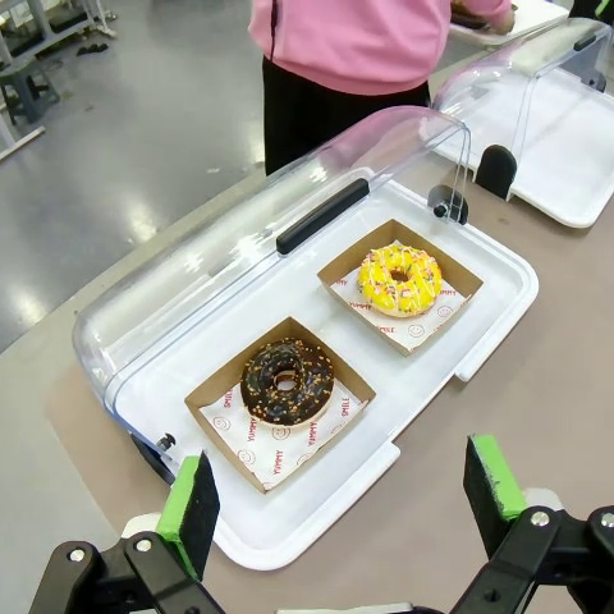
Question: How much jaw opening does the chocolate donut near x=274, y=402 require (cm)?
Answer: approximately 9.0 centimetres

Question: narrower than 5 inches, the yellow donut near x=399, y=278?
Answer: yes

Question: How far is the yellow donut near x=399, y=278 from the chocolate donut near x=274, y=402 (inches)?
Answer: approximately 7.9 inches

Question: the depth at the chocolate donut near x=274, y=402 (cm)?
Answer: approximately 44.1 centimetres

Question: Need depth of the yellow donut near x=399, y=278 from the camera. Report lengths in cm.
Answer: approximately 52.4 centimetres

